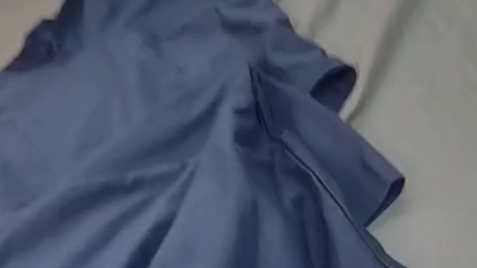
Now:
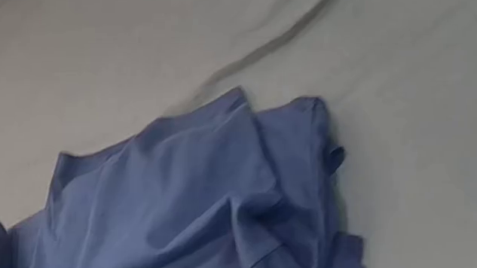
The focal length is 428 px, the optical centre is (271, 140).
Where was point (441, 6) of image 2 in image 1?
[471, 228]
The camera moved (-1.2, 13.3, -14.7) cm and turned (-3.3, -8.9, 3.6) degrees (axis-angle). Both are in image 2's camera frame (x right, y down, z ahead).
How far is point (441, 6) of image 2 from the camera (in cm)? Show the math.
In image 1: (471, 228)
Lens distortion: too large to triangulate
Depth by eye ≈ 31.9 cm
